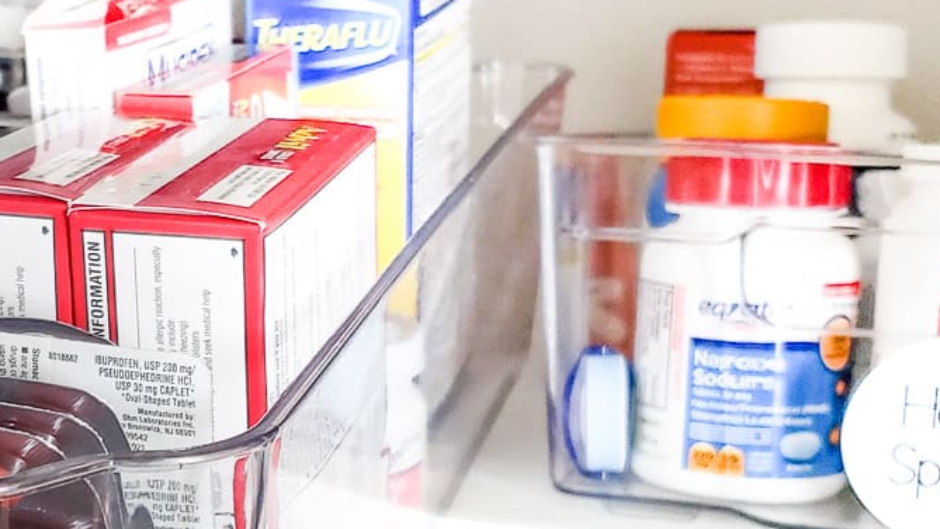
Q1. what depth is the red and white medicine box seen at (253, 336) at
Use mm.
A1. 472 mm.

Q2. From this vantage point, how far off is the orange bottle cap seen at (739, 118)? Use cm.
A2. 57.0 cm.

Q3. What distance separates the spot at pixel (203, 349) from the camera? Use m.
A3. 0.475 m.

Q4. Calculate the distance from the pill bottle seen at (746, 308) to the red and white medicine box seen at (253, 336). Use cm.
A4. 16.0 cm.

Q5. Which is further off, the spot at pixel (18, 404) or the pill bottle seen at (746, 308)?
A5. The pill bottle seen at (746, 308).

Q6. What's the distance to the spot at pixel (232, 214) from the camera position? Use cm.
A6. 46.8 cm.

